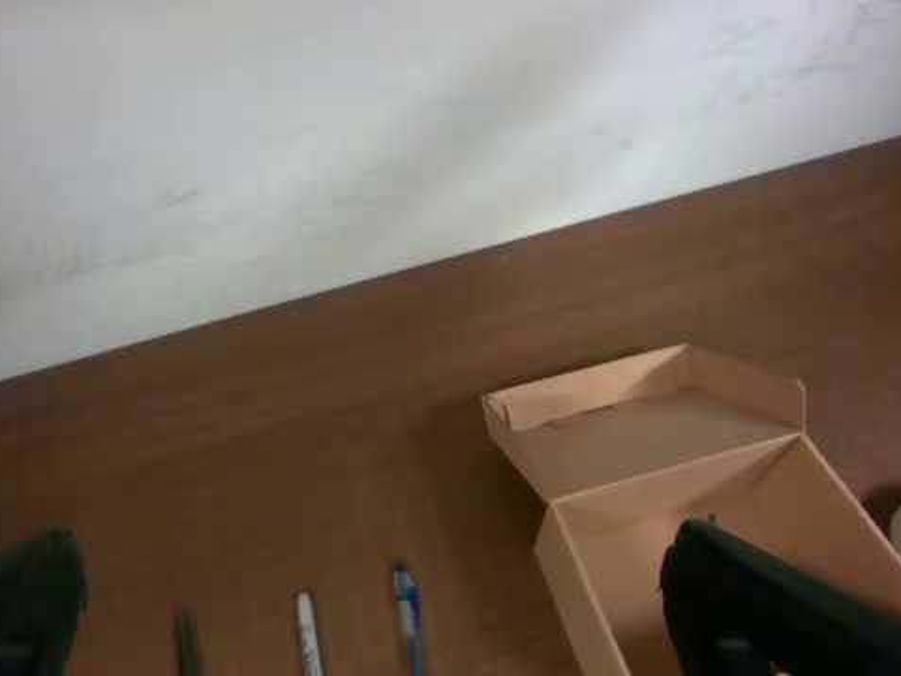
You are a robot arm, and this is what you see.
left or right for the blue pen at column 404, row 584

Easy: right.

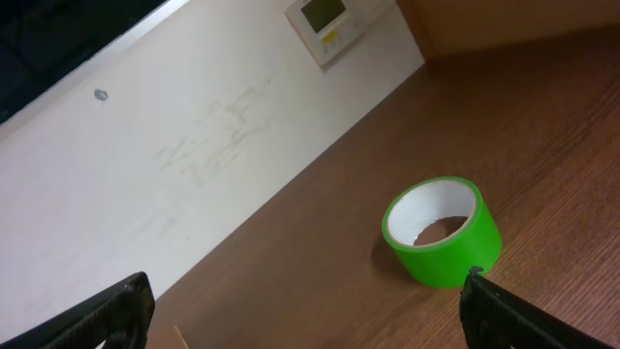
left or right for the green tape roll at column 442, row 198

Easy: right.

